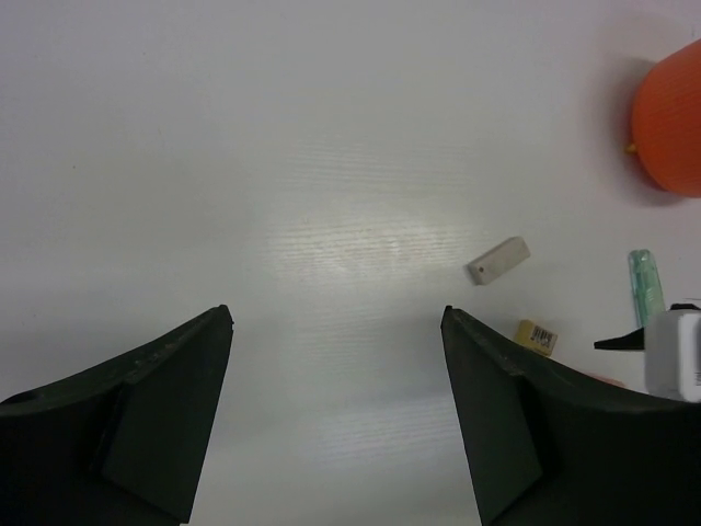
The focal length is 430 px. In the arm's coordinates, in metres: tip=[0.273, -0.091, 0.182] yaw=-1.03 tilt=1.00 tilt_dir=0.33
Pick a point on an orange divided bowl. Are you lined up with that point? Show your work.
Orange divided bowl: at (668, 99)
Going straight down, the gripper lands at: (272, 312)
Offset right in the picture ≈ 0.335 m
Offset up in the picture ≈ 0.180 m
Picture right, in the arm's axes = (cos(yaw), sin(yaw)) = (cos(-1.03), sin(-1.03)) = (0.515, -0.857)
Picture up, in the arm's axes = (-sin(yaw), cos(yaw)) = (0.857, 0.515)
Move = offset right · picture right + offset up · picture up = 0.335 · (0.515, -0.857) + 0.180 · (0.857, 0.515) = (0.327, -0.194) m
New position = tip + move = (0.273, -0.091) + (0.327, -0.194) = (0.600, -0.285) m
Distance to move = √(0.327² + (-0.194)²) = 0.380 m
Lined up (within 0.02 m)? 0.380 ≥ 0.02, so no
